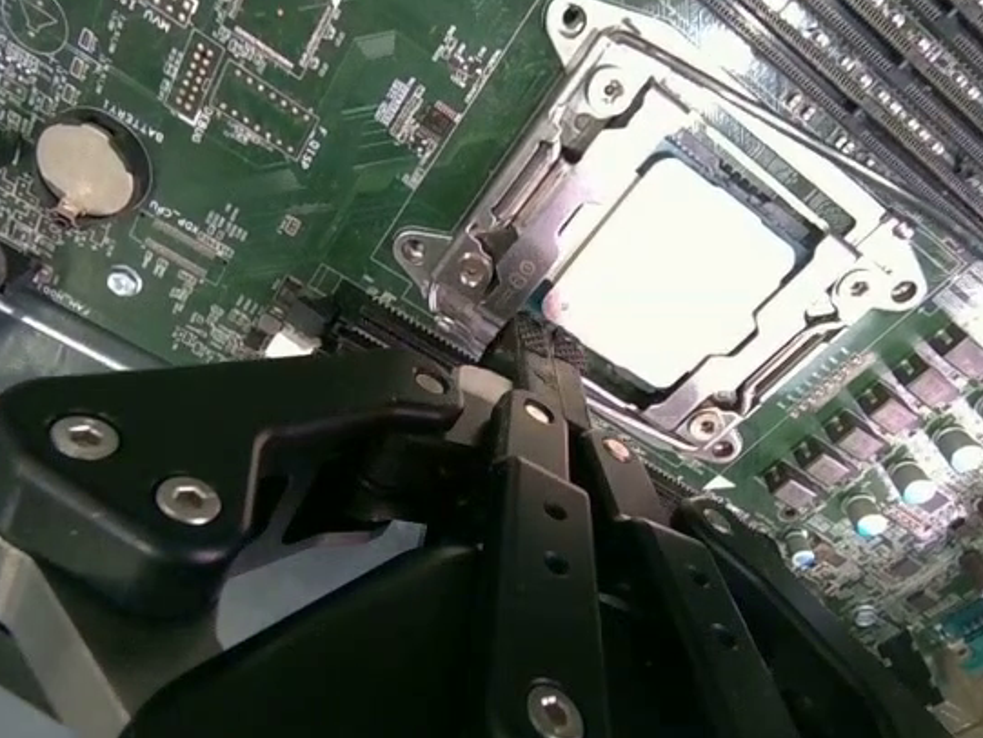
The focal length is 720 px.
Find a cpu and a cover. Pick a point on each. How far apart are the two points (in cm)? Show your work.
Cpu: pixel (685, 269), depth ≈ 15.2 cm
Cover: pixel (624, 153), depth ≈ 13.9 cm
Gap across the image ≈ 2.5 cm
Depth gap = 15.2 - 13.9 = 1.3 cm
Total distance = √(gap across the image² + depth gap²) = √(2.5² + 1.3²) = 2.8 cm
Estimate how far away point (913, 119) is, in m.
0.137
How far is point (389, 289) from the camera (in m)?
0.166
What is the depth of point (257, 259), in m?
0.164
